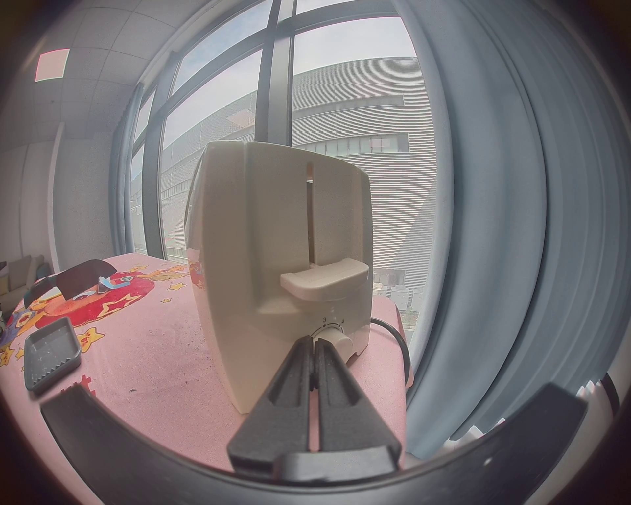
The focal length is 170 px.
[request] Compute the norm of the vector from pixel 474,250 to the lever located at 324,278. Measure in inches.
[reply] 13.7 inches.
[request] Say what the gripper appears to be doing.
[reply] Turning a knob on an appliance
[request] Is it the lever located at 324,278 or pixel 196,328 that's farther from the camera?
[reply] Pixel 196,328.
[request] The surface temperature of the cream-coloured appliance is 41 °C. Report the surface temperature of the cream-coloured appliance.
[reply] Its surface temperature is 41 °C.
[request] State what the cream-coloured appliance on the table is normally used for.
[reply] It is a toaster, normally used for toasting slices of bread.
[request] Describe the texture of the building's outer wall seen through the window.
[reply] Fine horizontal lines
